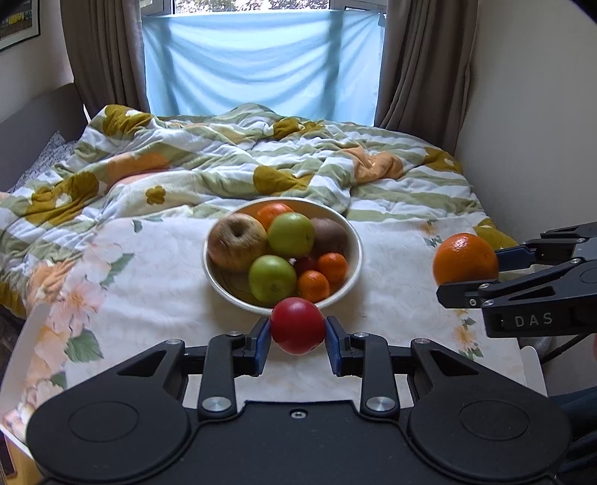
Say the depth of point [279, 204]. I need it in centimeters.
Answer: Its depth is about 36.0 cm.
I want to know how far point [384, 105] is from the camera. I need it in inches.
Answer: 47.1 in.
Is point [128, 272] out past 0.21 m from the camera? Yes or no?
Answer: yes
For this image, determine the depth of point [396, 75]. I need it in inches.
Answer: 41.8 in, roughly.
